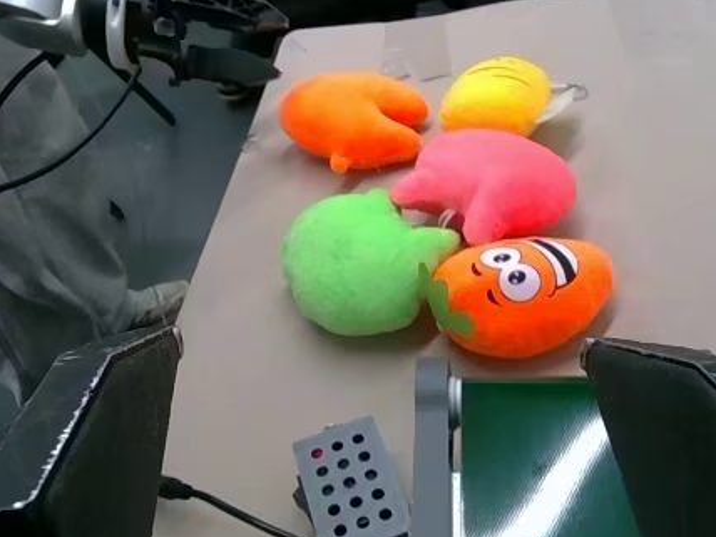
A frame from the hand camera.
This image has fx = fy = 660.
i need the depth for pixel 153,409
3.3 inches.
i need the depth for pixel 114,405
2.8 inches.
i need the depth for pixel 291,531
11.4 inches.
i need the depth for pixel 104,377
2.8 inches.
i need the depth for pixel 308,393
13.6 inches.
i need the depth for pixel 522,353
12.5 inches.
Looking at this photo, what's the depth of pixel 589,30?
22.2 inches.
